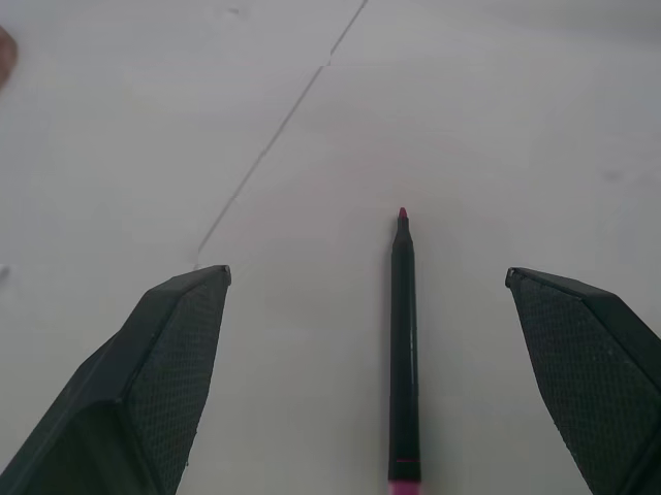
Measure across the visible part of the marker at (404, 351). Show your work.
Physical size ≈ 1.0 cm
Edge pixels: (390, 351), (416, 351)
Size in pixels = 416 - 390 = 26 px
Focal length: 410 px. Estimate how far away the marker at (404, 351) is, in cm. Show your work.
Depth = focal length × physical size / size in pixels = 410 × 1.0 / 26 = 15.8 cm
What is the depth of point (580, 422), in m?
0.07
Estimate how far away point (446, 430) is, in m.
0.15
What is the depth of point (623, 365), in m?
0.06
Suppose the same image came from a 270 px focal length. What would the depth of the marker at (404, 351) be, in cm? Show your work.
Depth = focal length × physical size / size in pixels = 270 × 1.0 / 26 = 10.4 cm
